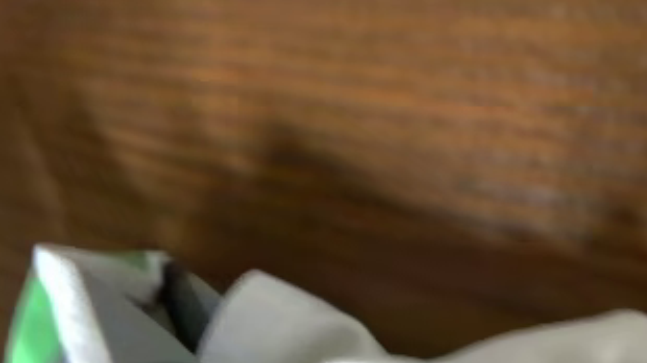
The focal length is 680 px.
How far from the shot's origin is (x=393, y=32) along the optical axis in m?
0.157

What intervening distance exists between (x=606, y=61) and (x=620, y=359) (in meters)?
0.058

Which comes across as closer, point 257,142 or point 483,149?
point 483,149

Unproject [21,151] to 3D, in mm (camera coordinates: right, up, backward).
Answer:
(-95, 9, -241)

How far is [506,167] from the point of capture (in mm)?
139

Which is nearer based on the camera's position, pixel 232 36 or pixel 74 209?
pixel 232 36

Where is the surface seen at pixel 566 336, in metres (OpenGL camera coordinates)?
(0.047, -0.030, -0.124)

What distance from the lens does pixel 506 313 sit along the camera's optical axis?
0.137m

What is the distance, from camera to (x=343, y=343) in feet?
0.479

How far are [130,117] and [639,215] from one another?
0.146m

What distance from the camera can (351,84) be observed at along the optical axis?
163 millimetres

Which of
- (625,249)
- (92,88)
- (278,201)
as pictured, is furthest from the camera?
(92,88)

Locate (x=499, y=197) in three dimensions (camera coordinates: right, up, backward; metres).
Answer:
(0.037, -0.003, -0.139)

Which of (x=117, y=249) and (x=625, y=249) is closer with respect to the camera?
(x=625, y=249)

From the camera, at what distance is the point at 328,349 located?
5.73 inches

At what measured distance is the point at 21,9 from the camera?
24.3 cm

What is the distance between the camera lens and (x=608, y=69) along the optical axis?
126 millimetres

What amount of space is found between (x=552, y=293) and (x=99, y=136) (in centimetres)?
14.5

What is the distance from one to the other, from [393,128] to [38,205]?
13.3 centimetres

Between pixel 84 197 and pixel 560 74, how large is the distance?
0.493 ft

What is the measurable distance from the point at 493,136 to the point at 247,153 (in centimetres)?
6.9

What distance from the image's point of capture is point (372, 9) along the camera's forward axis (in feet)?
0.527

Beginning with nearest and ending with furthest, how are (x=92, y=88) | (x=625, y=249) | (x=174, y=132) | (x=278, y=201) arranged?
(x=625, y=249)
(x=278, y=201)
(x=174, y=132)
(x=92, y=88)
